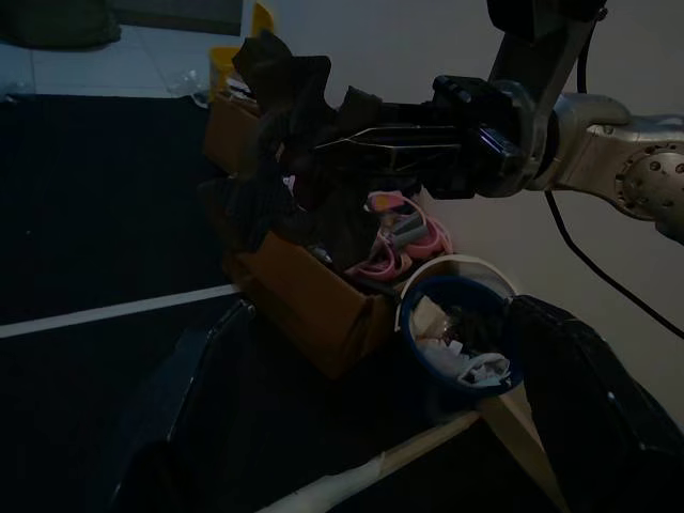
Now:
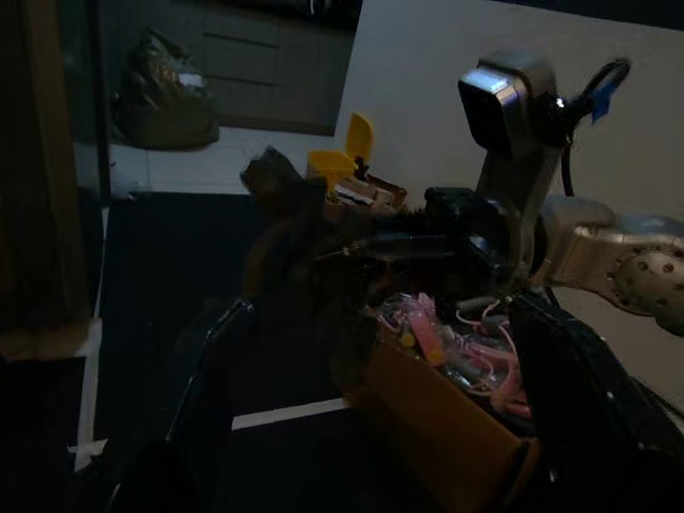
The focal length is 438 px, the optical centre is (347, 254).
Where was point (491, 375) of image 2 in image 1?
hidden
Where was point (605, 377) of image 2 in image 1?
on the gripper
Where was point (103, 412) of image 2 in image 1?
out of view
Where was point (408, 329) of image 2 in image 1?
hidden
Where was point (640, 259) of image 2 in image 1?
moved
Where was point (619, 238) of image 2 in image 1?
moved
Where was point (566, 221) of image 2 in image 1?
moved
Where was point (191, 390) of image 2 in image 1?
on the gripper
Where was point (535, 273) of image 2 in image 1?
moved
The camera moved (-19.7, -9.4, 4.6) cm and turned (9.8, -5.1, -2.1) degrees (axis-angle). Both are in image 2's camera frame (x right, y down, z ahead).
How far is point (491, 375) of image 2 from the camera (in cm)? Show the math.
Same point in image 1: hidden, so can't triangulate
Depth by eye: about 90.5 cm
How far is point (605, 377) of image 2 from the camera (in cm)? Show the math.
Same point in image 1: it moves with the camera, so can't triangulate
Depth by eye: about 7.5 cm
